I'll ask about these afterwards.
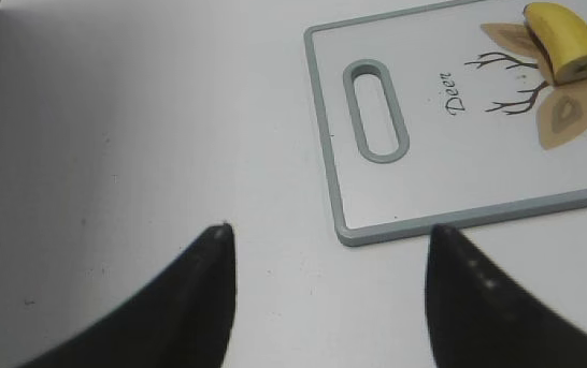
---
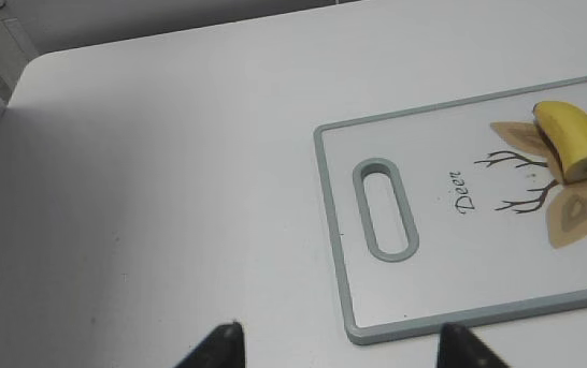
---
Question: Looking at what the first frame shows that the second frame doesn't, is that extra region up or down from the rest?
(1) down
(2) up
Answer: (1) down

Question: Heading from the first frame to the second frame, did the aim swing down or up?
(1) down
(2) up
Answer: (2) up

